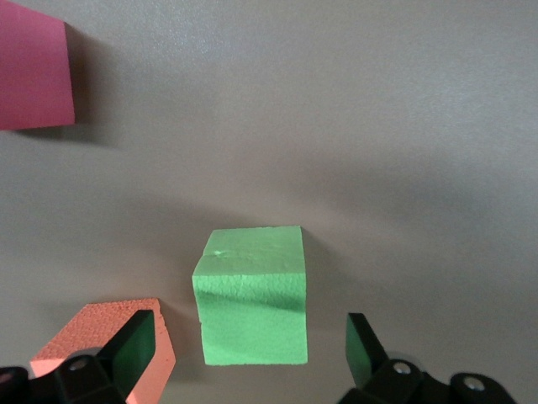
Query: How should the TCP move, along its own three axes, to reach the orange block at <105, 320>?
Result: Left 0.107 m, then down 0.024 m, then forward 0.062 m.
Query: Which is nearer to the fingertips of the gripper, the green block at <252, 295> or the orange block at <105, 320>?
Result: The green block.
